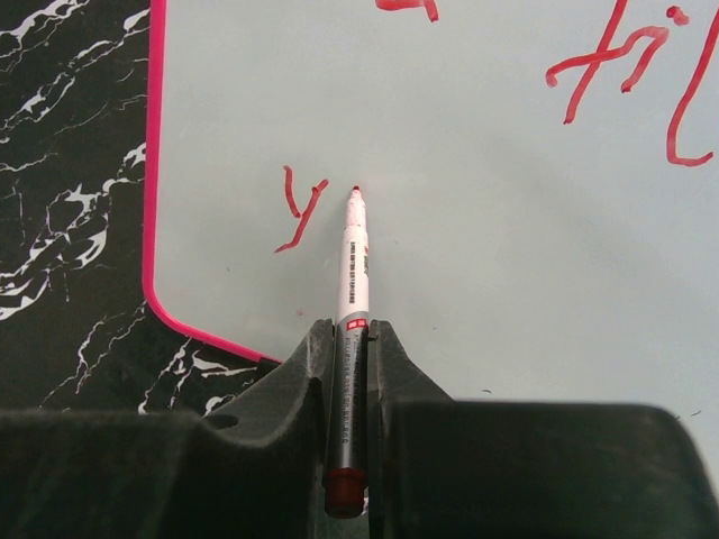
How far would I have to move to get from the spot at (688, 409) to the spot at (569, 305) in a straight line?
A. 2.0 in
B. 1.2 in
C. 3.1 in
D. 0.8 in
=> C
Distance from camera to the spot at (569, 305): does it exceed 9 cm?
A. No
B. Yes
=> B
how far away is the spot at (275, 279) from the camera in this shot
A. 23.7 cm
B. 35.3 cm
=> A
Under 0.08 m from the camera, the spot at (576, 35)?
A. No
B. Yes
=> A
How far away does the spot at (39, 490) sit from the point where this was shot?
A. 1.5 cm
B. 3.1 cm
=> B
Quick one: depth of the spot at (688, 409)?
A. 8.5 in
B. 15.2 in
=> A
